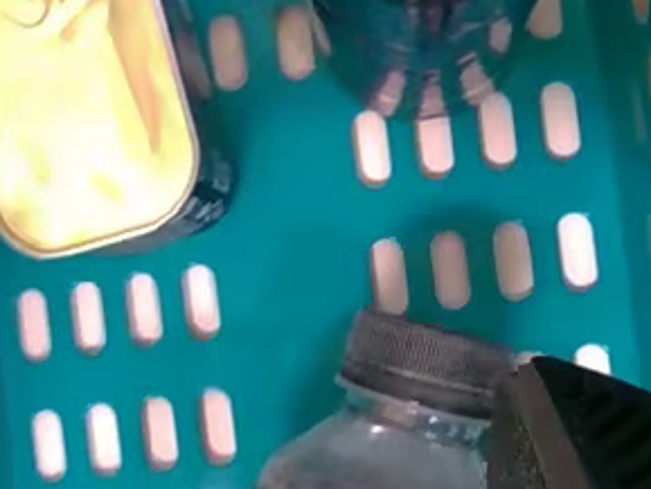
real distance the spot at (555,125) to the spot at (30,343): 0.17 metres
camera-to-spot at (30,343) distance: 0.27 metres
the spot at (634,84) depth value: 0.23 metres
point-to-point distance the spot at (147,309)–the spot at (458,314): 0.09 metres
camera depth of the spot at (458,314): 0.25 metres
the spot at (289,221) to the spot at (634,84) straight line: 0.10 metres
